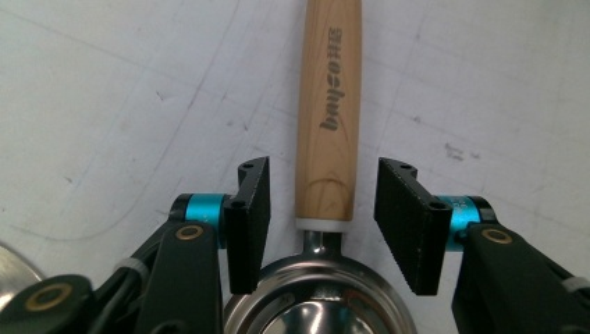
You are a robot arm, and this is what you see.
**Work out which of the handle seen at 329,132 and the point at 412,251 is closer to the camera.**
The point at 412,251.

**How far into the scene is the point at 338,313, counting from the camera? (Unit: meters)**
~0.106 m.

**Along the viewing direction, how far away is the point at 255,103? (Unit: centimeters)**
~12.9 cm.

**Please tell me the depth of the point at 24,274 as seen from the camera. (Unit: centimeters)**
~10.7 cm.

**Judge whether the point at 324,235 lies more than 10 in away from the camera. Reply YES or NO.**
NO.

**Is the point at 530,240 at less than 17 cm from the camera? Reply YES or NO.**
YES.

